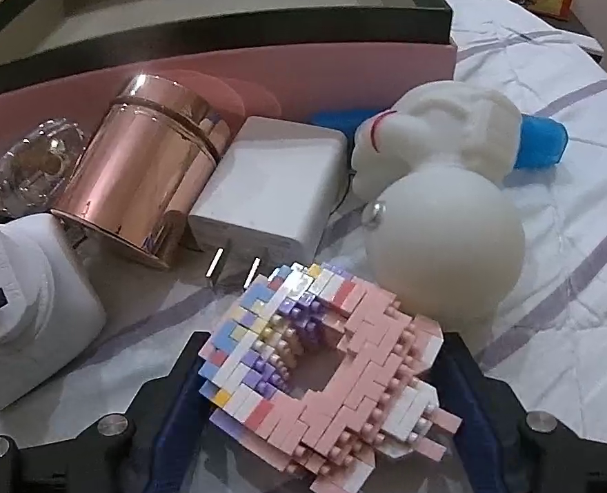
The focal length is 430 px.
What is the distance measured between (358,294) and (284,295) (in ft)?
0.059

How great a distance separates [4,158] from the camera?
5.81 inches

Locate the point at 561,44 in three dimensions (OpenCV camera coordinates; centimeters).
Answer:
(17.3, -13.6, 22.5)

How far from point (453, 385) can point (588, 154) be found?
0.454 feet

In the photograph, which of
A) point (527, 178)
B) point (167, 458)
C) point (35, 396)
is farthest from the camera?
point (527, 178)

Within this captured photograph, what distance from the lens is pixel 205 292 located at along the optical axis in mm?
134

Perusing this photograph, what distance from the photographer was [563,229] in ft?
0.448

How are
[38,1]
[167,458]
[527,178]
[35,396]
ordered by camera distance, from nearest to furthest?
1. [167,458]
2. [35,396]
3. [527,178]
4. [38,1]

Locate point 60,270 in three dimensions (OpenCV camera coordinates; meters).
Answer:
(-0.071, 0.007, 0.109)

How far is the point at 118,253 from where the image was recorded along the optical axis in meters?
0.141

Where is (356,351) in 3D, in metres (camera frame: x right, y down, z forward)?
(0.012, 0.024, 0.093)

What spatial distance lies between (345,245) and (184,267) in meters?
0.055

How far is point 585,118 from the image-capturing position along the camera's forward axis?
0.576 ft

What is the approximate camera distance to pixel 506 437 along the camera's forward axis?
7.0 centimetres

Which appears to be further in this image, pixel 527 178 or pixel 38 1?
pixel 38 1

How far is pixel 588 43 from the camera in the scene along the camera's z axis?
86.0 cm

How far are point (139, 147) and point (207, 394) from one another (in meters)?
0.076

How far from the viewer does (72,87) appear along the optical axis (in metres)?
0.148

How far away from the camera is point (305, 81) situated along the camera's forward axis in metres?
0.148

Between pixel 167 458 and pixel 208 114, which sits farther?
pixel 208 114

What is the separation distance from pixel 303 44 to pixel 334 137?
0.035 metres

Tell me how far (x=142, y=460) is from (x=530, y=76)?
0.241 m
